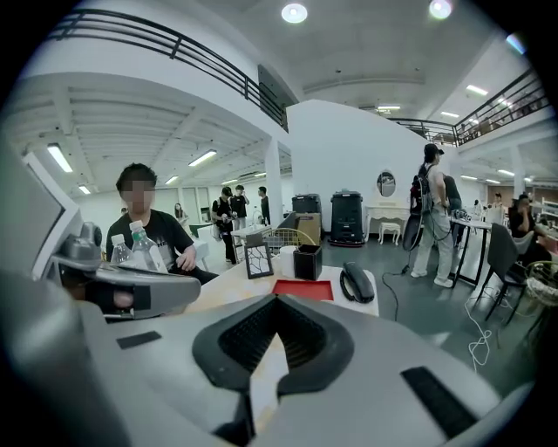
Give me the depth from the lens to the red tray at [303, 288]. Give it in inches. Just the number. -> 16.8
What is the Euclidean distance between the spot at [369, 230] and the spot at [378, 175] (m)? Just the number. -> 1.243
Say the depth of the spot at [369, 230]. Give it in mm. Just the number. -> 2542
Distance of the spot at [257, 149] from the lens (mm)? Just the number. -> 3070
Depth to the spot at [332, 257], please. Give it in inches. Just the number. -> 81.2
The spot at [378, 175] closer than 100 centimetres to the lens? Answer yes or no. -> no
